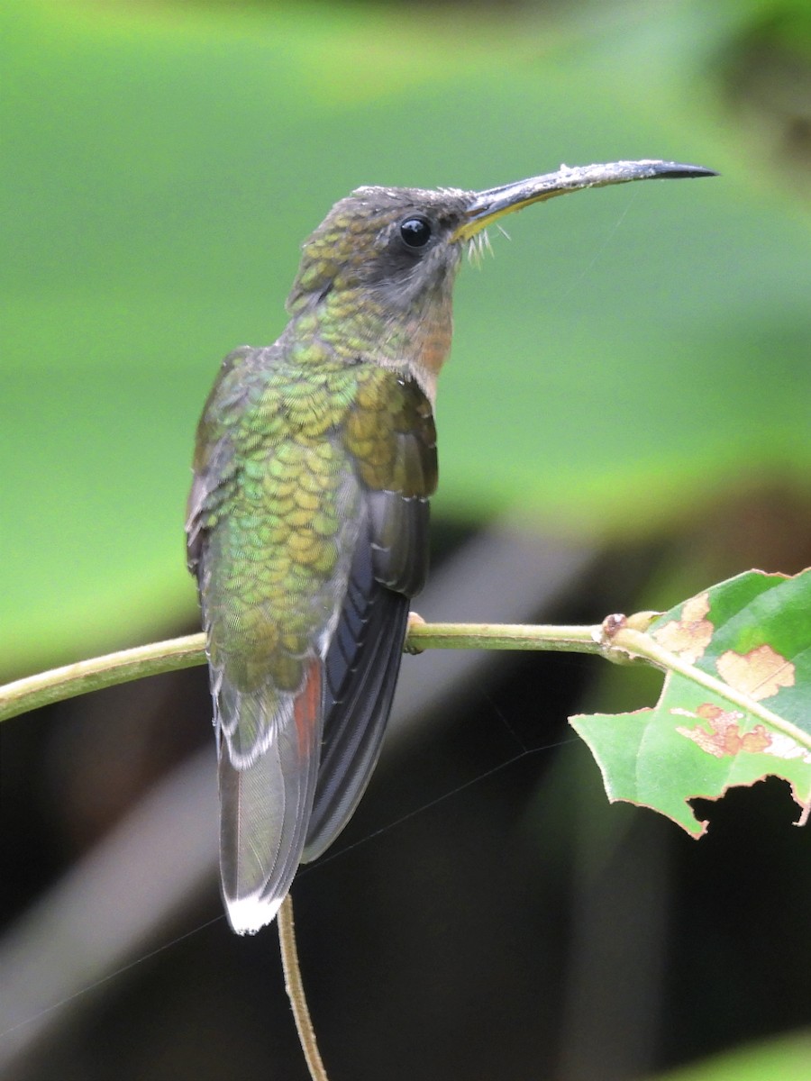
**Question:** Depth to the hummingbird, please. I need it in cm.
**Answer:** Around 20.4 centimeters

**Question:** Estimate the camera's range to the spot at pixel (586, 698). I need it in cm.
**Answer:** Around 25.7 centimeters

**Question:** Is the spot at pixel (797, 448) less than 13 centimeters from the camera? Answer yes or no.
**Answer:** No

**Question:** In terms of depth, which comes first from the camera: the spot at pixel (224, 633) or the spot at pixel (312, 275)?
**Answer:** The spot at pixel (224, 633)

